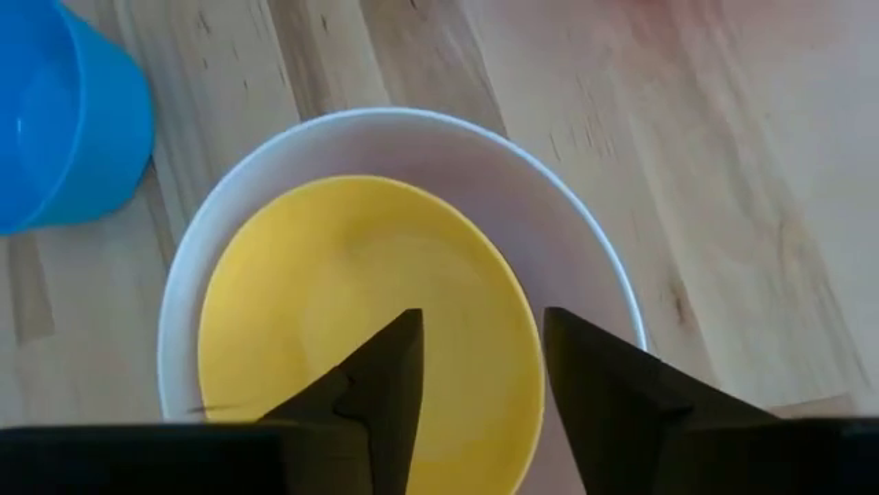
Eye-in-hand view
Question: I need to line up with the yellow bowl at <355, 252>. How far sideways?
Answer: 43 mm to the left

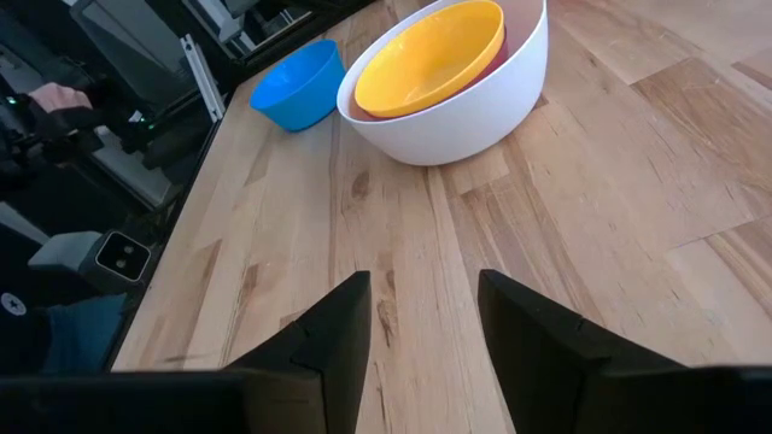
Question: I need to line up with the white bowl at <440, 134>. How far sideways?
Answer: 22 mm to the right

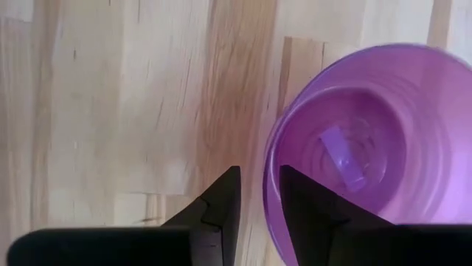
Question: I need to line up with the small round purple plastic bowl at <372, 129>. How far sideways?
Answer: 72 mm to the right

